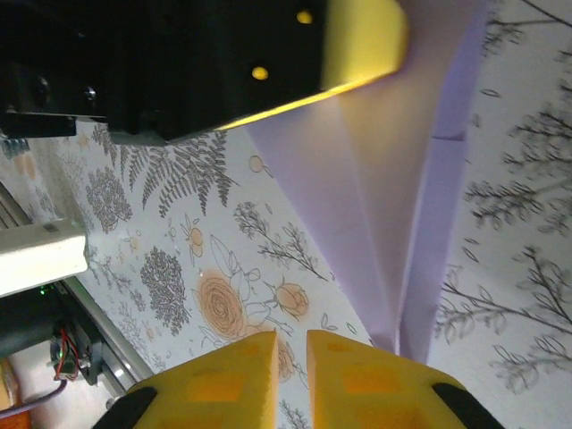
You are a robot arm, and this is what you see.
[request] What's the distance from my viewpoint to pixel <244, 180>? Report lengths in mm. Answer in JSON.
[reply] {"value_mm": 170}
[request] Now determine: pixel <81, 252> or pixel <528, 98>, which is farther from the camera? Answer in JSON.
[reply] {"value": "pixel <81, 252>"}
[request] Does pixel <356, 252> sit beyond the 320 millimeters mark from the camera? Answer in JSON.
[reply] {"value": false}
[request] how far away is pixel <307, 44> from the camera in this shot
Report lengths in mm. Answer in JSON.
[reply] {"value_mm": 84}
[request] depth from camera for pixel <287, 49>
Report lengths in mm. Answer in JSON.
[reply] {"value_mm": 84}
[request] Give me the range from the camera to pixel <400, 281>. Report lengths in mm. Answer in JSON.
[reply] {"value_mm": 128}
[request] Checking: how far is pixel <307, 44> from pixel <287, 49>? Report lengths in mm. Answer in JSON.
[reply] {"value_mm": 5}
